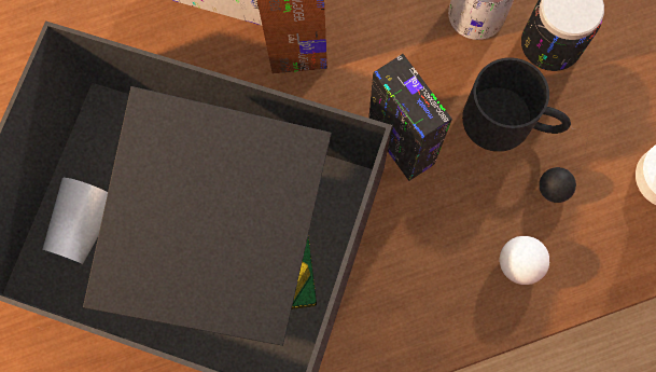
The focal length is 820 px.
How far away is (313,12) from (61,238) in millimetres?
389

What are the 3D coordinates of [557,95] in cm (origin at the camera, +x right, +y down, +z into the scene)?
(29.0, -11.4, 105.1)

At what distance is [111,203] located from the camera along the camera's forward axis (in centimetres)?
80.8

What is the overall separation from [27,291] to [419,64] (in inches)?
22.33

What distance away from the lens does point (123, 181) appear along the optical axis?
2.654 ft

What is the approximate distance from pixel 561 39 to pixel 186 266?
1.671 ft

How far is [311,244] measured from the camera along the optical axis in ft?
3.295

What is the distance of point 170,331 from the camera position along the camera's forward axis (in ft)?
3.215

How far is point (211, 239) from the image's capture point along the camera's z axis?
32.58 inches

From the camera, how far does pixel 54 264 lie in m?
1.003

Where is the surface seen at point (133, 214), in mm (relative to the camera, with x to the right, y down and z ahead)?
(-194, 28, 813)

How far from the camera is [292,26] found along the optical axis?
0.938m

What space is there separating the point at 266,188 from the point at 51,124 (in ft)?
1.048

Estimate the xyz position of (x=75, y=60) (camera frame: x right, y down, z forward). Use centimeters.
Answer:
(-30.7, -15.2, 99.4)

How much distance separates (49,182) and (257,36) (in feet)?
1.074

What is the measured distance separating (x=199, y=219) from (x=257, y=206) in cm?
6.0

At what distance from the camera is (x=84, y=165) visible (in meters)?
1.035

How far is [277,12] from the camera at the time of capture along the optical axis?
901 millimetres
